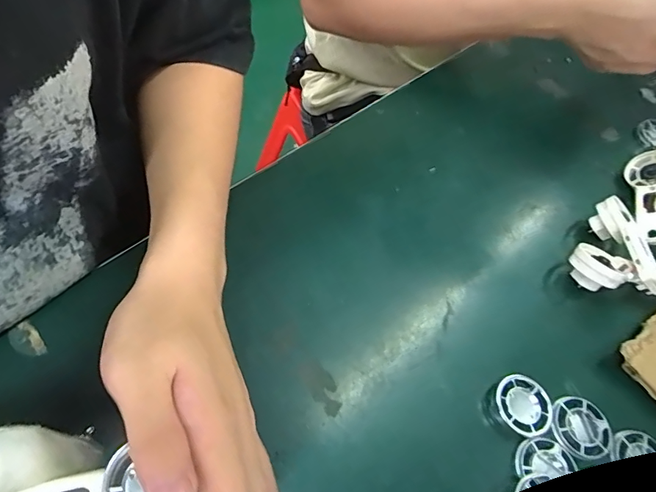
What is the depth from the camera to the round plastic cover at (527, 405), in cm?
30.0
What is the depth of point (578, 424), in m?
0.295
